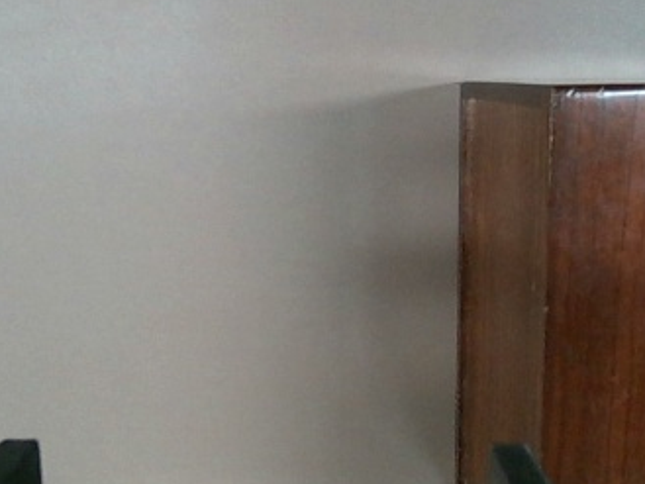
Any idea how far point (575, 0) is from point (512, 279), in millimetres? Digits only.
247
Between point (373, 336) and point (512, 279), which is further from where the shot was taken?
point (373, 336)
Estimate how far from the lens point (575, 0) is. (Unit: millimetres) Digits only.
565
